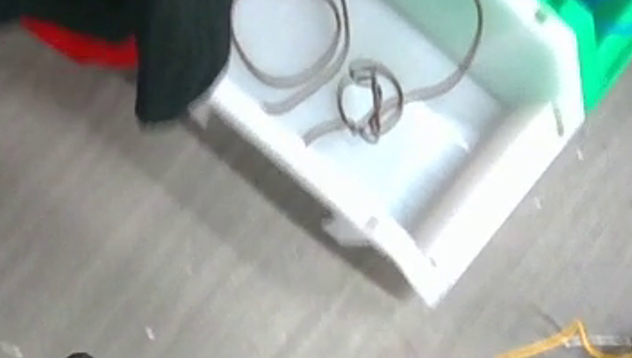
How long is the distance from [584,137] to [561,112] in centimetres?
5.6

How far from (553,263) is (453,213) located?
80 millimetres

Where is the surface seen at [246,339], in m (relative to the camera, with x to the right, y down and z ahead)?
(-0.035, 0.080, 0.381)

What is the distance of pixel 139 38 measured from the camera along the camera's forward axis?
19.6 centimetres

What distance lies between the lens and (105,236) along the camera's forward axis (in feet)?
1.224

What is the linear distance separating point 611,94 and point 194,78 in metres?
0.278

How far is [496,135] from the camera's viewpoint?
1.310 ft

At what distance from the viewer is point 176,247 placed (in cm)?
37.9

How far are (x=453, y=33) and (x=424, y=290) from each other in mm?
125

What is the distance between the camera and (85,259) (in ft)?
1.215

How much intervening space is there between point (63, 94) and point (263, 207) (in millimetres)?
111

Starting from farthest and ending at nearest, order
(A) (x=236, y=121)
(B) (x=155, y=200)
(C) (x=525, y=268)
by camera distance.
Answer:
(C) (x=525, y=268) > (B) (x=155, y=200) > (A) (x=236, y=121)

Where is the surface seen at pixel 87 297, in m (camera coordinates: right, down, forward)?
(-0.112, 0.058, 0.369)

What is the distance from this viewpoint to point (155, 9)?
181 mm

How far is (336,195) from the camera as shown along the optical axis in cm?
31.6

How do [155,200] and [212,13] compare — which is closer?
[212,13]

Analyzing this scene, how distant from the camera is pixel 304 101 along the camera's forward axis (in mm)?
395

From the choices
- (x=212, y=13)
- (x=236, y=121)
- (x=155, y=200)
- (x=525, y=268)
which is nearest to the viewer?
(x=212, y=13)

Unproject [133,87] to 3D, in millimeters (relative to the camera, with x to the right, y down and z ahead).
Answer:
(-90, -44, 383)

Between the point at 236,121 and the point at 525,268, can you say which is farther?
the point at 525,268

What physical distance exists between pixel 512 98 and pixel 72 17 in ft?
0.818

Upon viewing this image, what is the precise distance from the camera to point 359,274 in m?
0.394
